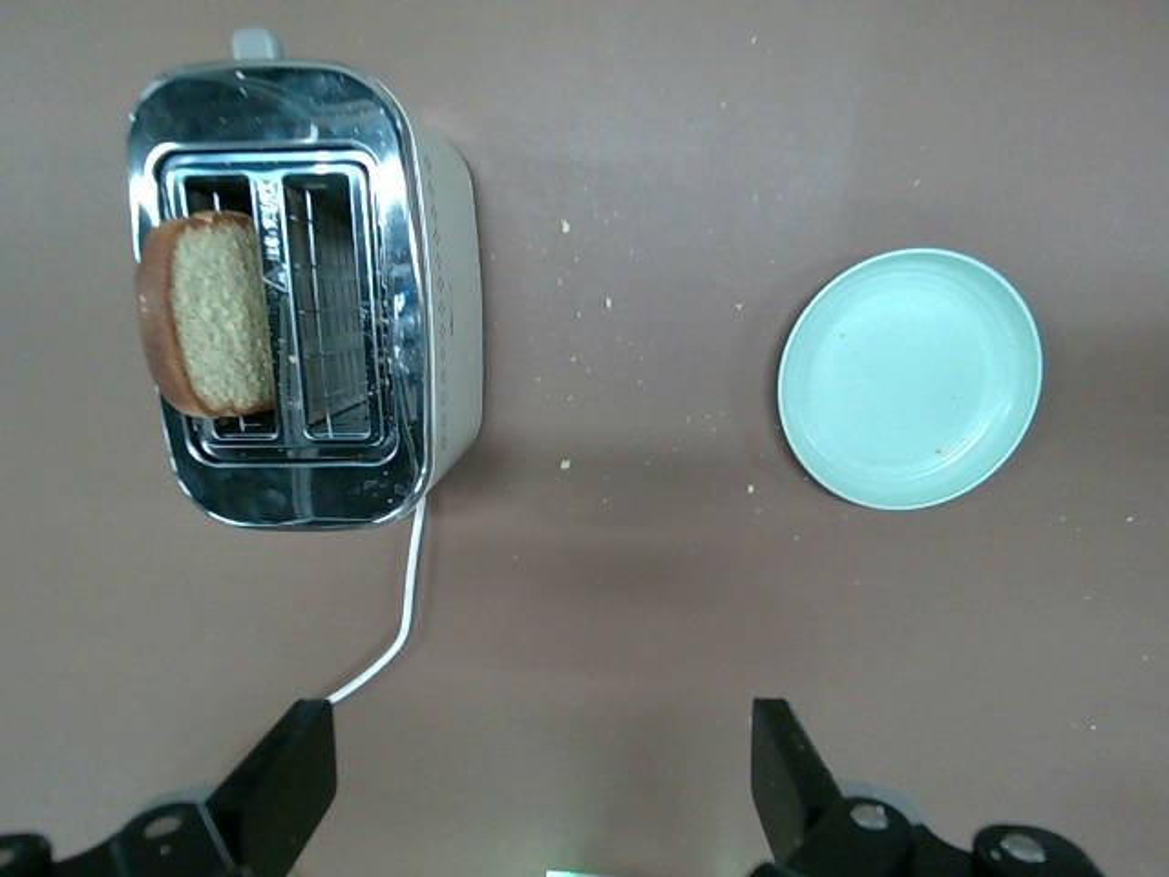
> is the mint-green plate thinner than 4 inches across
No
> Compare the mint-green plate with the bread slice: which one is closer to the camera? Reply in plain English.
Of the bread slice and the mint-green plate, the one nearer the lens is the bread slice.
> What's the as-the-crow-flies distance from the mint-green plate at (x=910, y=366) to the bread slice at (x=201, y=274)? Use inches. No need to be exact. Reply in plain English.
A string stretched from the mint-green plate at (x=910, y=366) to the bread slice at (x=201, y=274) would measure 19 inches.
